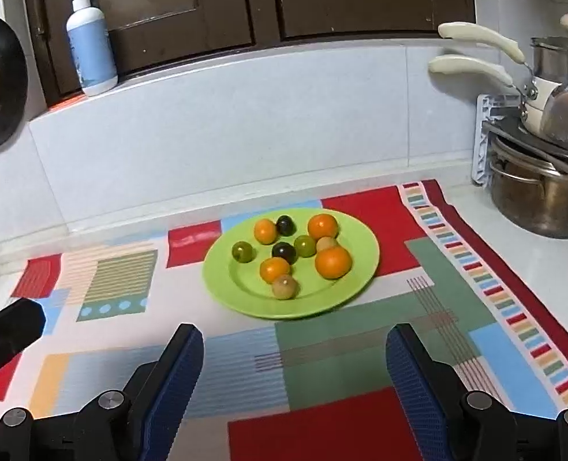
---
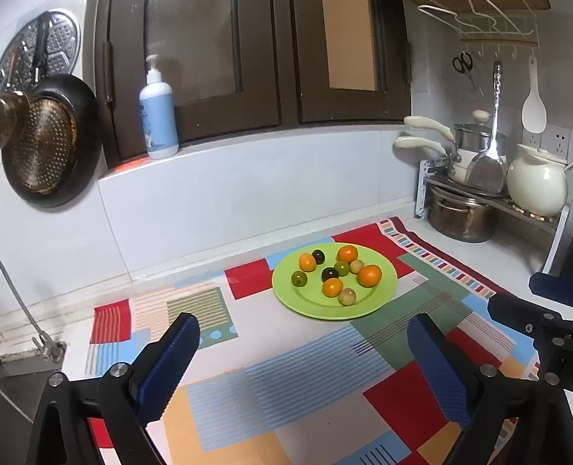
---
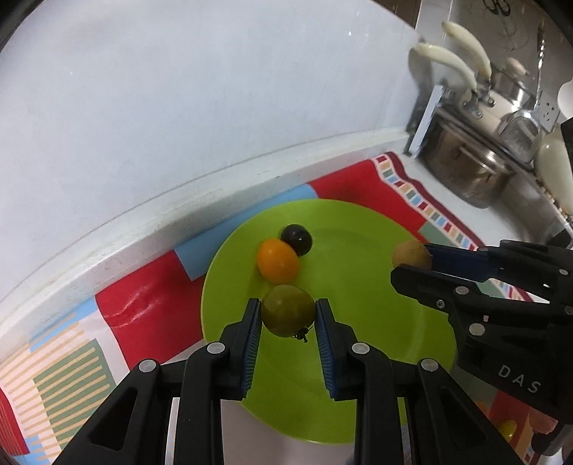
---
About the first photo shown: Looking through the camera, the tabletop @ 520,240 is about 0.42 m away.
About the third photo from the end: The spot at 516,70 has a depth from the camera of 0.48 m.
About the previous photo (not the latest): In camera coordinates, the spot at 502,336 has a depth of 0.27 m.
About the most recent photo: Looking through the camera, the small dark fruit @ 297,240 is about 0.19 m away.
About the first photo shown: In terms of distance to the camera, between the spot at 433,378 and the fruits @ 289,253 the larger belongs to the fruits @ 289,253.
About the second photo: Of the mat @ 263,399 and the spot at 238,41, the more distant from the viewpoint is the spot at 238,41.
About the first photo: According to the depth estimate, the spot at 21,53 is 0.36 m from the camera.
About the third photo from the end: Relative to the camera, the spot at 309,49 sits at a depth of 0.46 m.
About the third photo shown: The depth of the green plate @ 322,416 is 0.11 m.
